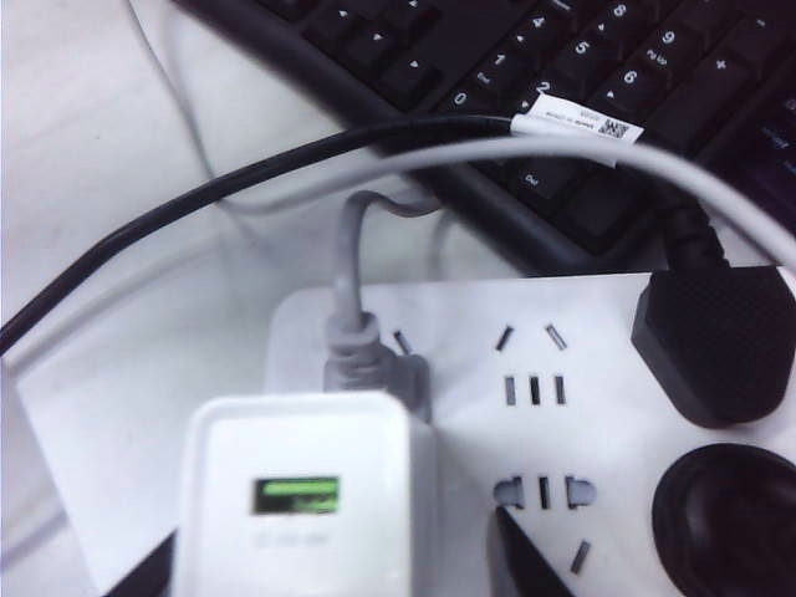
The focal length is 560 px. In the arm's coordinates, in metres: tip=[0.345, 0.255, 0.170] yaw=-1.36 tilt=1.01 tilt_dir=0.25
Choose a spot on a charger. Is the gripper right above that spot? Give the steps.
Charger: pixel (305, 498)
Spot straight below the gripper: (352, 516)
Error right in the image ≈ -0.004 m
Error up in the image ≈ 0.001 m
Image right, in the arm's axes = (cos(yaw), sin(yaw)) = (cos(-1.36), sin(-1.36)) = (0.209, -0.978)
Image up, in the arm's axes = (-sin(yaw), cos(yaw)) = (0.978, 0.209)
Move = error right × image right + error up × image up = -0.004 × (0.209, -0.978) + 0.001 × (0.978, 0.209) = (0.000, 0.004) m
New position = tip + move = (0.345, 0.255) + (0.000, 0.004) = (0.345, 0.259) m
Length of the move = √(0.000² + 0.004²) = 0.004 m
Lined up (within 0.02 m)? 0.004 < 0.02, so yes
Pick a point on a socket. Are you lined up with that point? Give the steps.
Socket: pixel (535, 336)
Spot straight below the gripper: (352, 516)
Error right in the image ≈ 0.040 m
Error up in the image ≈ 0.051 m
Image right, in the arm's axes = (cos(yaw), sin(yaw)) = (cos(-1.36), sin(-1.36)) = (0.209, -0.978)
Image up, in the arm's axes = (-sin(yaw), cos(yaw)) = (0.978, 0.209)
Move = error right × image right + error up × image up = 0.040 × (0.209, -0.978) + 0.051 × (0.978, 0.209) = (0.058, -0.028) m
New position = tip + move = (0.345, 0.255) + (0.058, -0.028) = (0.403, 0.227) m
Length of the move = √(0.058² + (-0.028)²) = 0.064 m
Lined up (within 0.02 m)? 0.064 ≥ 0.02, so no
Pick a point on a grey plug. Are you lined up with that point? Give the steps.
Grey plug: pixel (367, 356)
Spot straight below the gripper: (352, 516)
Error right in the image ≈ 0.000 m
Error up in the image ≈ 0.032 m
Image right, in the arm's axes = (cos(yaw), sin(yaw)) = (cos(-1.36), sin(-1.36)) = (0.209, -0.978)
Image up, in the arm's axes = (-sin(yaw), cos(yaw)) = (0.978, 0.209)
Move = error right × image right + error up × image up = 0.000 × (0.209, -0.978) + 0.032 × (0.978, 0.209) = (0.031, 0.007) m
New position = tip + move = (0.345, 0.255) + (0.031, 0.007) = (0.376, 0.262) m
Length of the move = √(0.031² + 0.007²) = 0.032 m
Lined up (within 0.02 m)? 0.032 ≥ 0.02, so no
